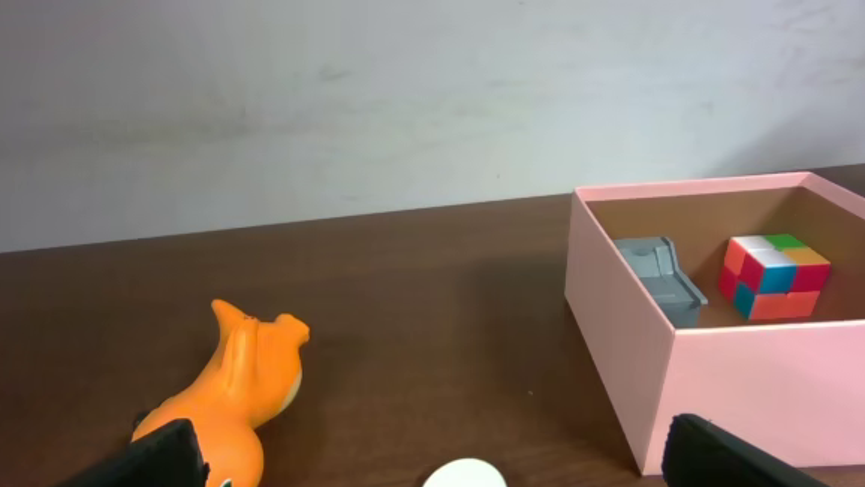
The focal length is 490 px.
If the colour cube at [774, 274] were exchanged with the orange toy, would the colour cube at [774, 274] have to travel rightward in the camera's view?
no
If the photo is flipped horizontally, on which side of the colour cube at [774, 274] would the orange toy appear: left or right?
right
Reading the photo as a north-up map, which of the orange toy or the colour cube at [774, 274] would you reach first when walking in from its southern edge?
the orange toy
